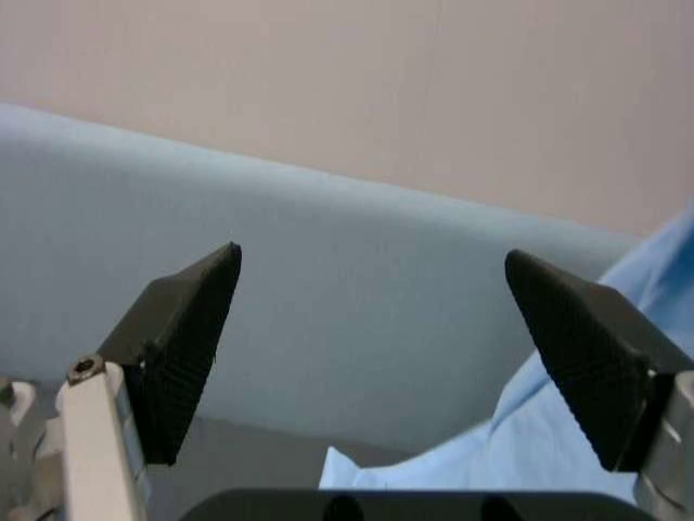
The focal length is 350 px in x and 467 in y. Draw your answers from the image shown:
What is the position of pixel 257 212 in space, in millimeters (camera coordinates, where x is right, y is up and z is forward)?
(-144, 63, 588)

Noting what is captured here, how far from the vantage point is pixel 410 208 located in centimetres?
59.5

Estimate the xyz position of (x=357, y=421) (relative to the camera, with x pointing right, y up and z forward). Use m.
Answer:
(0.026, -0.228, 0.672)

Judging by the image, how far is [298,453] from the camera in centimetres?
60.2

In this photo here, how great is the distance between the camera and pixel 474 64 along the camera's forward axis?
0.642 m

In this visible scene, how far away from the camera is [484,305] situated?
24.35 inches

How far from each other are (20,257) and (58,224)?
0.093 meters

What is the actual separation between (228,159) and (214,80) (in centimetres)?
12.7

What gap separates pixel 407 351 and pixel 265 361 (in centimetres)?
26.1

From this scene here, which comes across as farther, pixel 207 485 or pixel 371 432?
pixel 371 432

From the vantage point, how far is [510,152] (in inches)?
26.05

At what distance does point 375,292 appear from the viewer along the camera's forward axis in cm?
61.4

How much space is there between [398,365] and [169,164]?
473 millimetres

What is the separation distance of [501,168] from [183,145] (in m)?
0.574

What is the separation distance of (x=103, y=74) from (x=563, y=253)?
2.823 ft

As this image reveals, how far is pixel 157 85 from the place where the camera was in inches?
24.86

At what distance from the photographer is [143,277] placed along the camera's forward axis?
0.618 meters

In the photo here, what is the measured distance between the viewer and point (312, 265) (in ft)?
1.987

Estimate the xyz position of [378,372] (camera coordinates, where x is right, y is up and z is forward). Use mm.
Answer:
(65, -152, 649)
